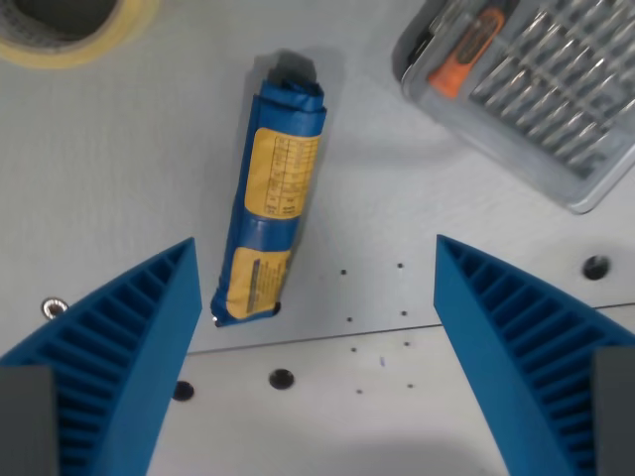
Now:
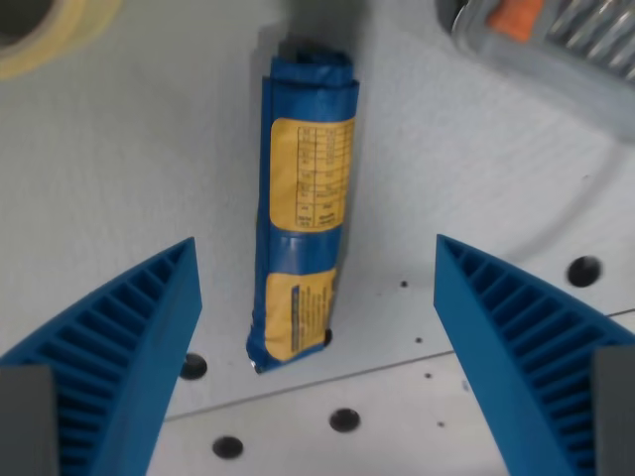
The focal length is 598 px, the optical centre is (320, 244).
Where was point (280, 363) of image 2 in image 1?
[236, 321]
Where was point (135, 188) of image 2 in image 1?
[138, 165]
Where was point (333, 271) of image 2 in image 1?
[288, 252]
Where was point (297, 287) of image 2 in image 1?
[258, 260]
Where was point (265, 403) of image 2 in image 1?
[218, 356]
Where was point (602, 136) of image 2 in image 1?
[507, 176]
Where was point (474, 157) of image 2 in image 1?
[409, 179]
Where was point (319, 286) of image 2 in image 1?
[276, 262]
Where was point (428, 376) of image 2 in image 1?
[353, 350]
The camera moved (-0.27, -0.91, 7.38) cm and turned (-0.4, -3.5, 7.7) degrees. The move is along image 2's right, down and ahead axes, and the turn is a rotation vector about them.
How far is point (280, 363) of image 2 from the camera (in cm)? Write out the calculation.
In image 1: (236, 321)
Lens distortion: small
With the camera's turn undone = (236, 321) rotated by (0.4, 3.5, -7.7) degrees = (284, 324)
Shift in y = 324 - 363 = -39 px
Pixels from centre = 324 - 244 = 80 px
Depth = (focal length * move down - pixels from centre * move ahead) / shift = (598 * (-0.91) - 80 * 7.38) / (-39) = (-544.18 - 590.4) / (-39) = -1134.58 / (-39) = 29.1 cm
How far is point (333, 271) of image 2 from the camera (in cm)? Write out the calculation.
In image 1: (288, 252)
Lens distortion: small
With the camera's turn undone = (288, 252) rotated by (0.4, 3.5, -7.7) degrees = (326, 250)
Shift in y = 250 - 271 = -21 px
Pixels from centre = 250 - 244 = 6 px
Depth = (focal length * move down - pixels from centre * move ahead) / shift = (598 * (-0.91) - 6 * 7.38) / (-21) = (-544.18 - 44.28) / (-21) = -588.46 / (-21) = 28.0 cm
